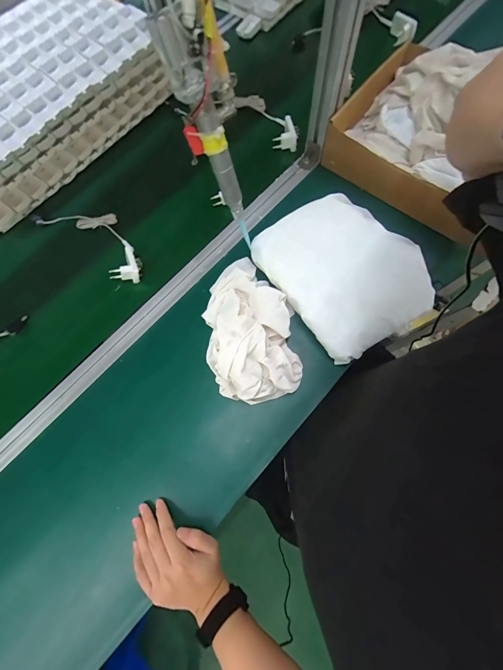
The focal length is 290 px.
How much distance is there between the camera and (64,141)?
57.9 cm

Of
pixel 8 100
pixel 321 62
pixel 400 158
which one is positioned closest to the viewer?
pixel 321 62

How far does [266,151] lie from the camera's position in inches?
24.43

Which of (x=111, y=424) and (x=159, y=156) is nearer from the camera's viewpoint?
(x=159, y=156)

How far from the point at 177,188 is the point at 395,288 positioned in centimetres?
43.7

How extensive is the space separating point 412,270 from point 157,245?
499 millimetres

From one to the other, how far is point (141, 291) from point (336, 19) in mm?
552

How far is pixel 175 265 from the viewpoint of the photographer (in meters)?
0.651

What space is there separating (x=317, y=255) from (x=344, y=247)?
0.046m

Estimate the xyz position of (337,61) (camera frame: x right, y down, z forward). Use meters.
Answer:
(0.132, -0.419, 0.446)

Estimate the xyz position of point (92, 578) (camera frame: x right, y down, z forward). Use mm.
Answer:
(-234, 359, 429)

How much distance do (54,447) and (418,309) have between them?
0.650 metres

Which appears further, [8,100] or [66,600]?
[8,100]

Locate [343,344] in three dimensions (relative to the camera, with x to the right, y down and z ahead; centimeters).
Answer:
(14.2, 1.5, 44.8)

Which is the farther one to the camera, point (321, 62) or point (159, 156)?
point (159, 156)

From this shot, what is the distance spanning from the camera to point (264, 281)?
0.508m

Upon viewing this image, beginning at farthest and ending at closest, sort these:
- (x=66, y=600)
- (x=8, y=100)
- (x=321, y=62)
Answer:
(x=8, y=100), (x=321, y=62), (x=66, y=600)

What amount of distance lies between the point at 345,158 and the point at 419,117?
12.1cm

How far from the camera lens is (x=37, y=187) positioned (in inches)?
23.20

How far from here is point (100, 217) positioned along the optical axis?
569 mm

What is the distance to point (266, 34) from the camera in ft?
2.491

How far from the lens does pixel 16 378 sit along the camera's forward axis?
1.791ft

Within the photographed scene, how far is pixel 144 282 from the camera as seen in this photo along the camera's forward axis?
25.60 inches
